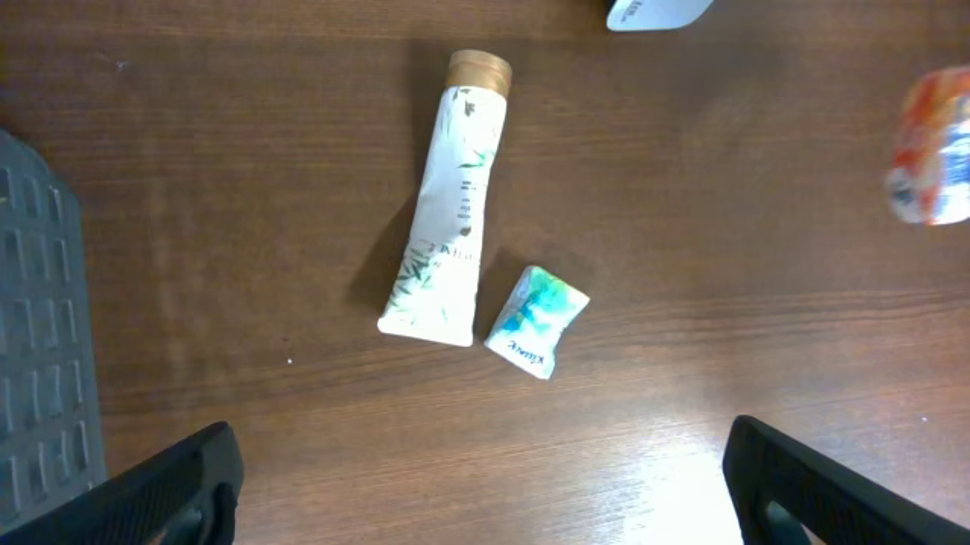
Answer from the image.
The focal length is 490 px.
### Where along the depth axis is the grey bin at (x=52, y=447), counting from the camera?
26.3 centimetres.

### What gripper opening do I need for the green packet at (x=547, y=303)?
4.7 centimetres.

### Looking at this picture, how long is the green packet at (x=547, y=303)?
7.1 centimetres.

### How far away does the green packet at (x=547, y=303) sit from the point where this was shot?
36.3 centimetres.

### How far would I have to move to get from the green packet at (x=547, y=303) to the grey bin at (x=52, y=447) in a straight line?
30.5 centimetres.

